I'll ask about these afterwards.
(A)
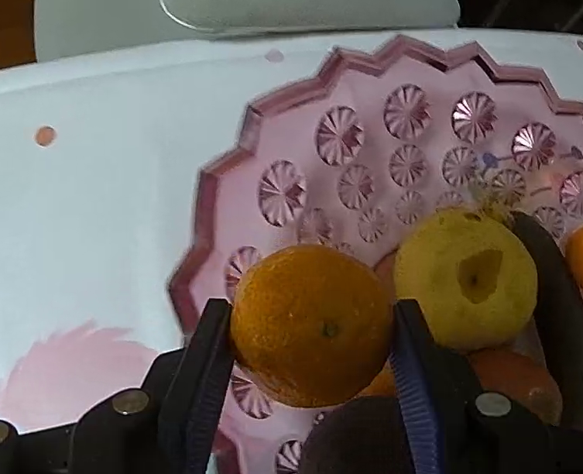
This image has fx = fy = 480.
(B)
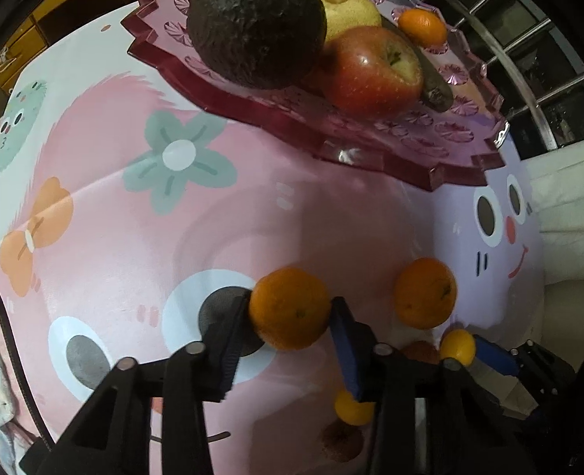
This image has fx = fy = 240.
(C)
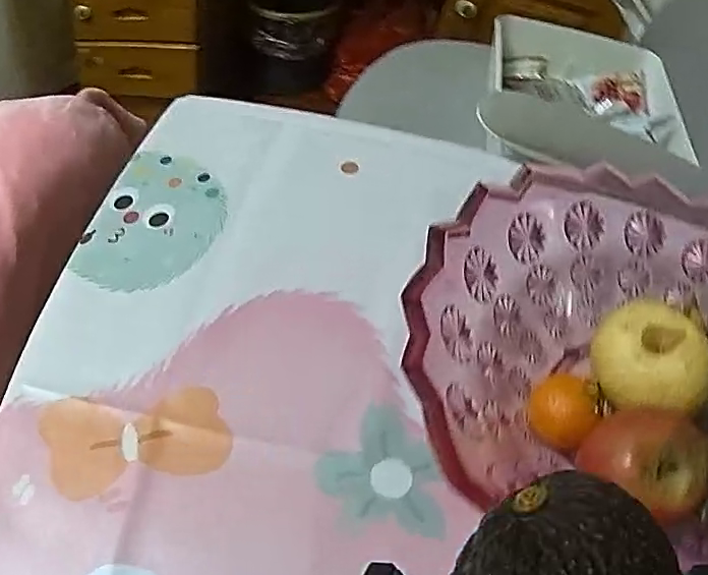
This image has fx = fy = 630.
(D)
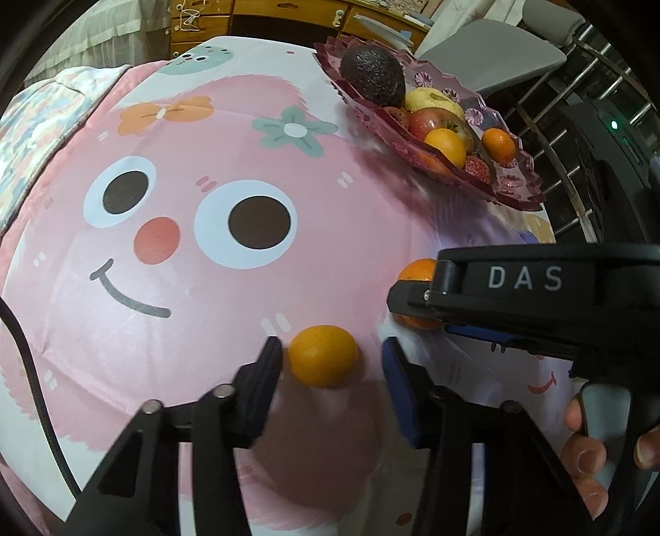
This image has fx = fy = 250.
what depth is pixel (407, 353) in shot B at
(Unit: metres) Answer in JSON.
{"result_m": 0.135}
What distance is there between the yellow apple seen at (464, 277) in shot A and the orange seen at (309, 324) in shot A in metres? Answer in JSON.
{"result_m": 0.123}
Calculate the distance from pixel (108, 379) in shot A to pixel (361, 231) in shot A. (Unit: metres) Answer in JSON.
{"result_m": 0.151}
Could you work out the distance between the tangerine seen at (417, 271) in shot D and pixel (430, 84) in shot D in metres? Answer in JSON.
{"result_m": 0.300}
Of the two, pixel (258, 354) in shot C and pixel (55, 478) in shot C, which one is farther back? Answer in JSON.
{"result": "pixel (258, 354) in shot C"}
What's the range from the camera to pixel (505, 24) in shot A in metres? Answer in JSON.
{"result_m": 0.667}
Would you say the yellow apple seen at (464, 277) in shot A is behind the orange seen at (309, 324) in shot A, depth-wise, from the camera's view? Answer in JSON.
{"result": true}
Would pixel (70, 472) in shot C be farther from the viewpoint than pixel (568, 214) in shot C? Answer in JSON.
{"result": false}
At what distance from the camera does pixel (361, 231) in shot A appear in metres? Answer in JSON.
{"result_m": 0.251}
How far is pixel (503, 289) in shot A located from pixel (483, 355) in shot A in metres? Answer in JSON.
{"result_m": 0.032}
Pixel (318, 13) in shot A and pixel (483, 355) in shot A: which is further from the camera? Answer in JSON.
{"result": "pixel (318, 13) in shot A"}
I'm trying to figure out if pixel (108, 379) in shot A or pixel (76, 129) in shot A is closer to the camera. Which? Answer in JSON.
{"result": "pixel (108, 379) in shot A"}
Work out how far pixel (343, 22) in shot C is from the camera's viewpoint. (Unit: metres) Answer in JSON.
{"result_m": 1.449}
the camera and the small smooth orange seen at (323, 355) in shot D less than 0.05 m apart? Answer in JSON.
{"result": false}
